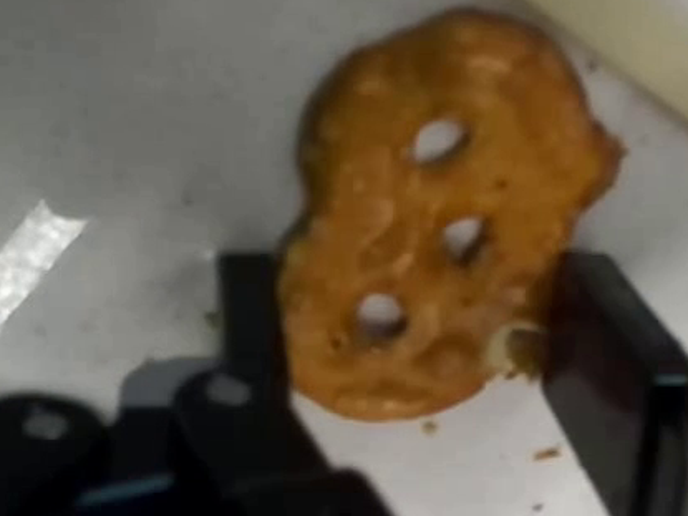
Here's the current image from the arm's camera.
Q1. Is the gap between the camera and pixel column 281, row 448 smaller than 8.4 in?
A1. Yes.

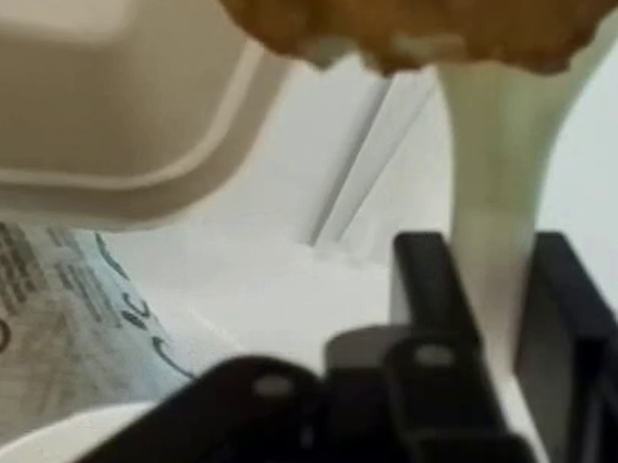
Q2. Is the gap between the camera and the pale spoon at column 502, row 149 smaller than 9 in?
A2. Yes.

